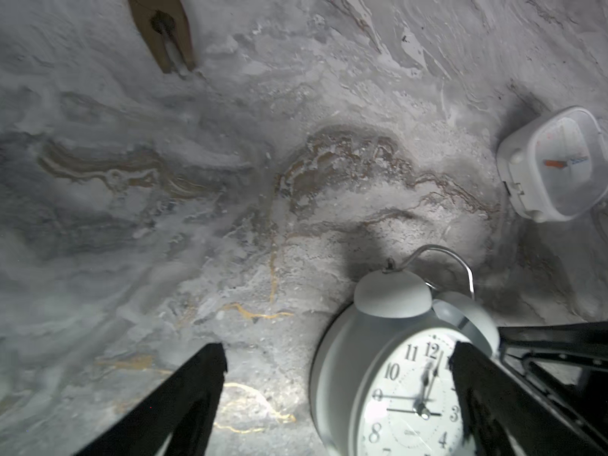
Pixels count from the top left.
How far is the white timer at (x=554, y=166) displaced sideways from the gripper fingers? right 20.2 cm
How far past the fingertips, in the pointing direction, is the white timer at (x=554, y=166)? 17.2 cm
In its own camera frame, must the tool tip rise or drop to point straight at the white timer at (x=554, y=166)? up
